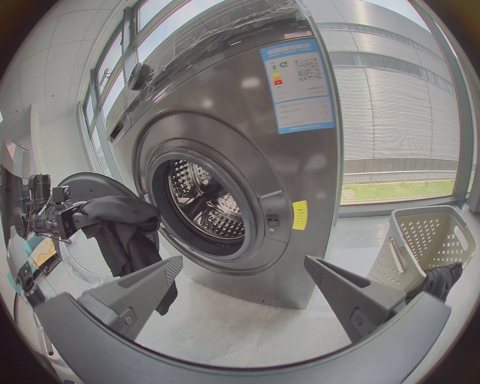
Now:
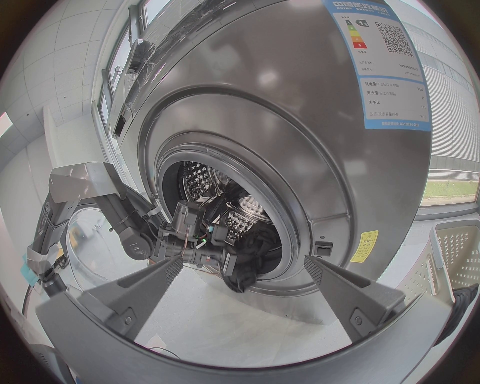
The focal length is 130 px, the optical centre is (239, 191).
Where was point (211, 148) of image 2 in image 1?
[192, 150]
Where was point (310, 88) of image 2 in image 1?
[246, 113]
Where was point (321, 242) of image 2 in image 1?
[269, 214]
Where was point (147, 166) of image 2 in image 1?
[139, 165]
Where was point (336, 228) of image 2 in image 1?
[276, 202]
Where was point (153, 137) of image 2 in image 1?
[147, 141]
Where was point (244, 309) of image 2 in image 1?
[226, 300]
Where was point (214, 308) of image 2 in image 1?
[198, 301]
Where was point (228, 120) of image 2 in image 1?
[201, 132]
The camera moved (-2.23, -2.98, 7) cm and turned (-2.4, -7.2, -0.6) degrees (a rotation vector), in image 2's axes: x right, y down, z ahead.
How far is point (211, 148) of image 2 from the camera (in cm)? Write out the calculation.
Match in image 1: (192, 150)
Lens distortion: small
With the camera's turn undone = (192, 150) rotated by (2.4, 7.2, 0.6) degrees = (210, 145)
Disparity in y = 145 - 148 = -3 px, too small to triangulate
Depth by eye: about 14.0 cm
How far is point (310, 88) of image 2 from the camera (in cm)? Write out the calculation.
Match in image 1: (246, 113)
Lens distortion: too large to triangulate
Depth by eye: about 6.9 cm
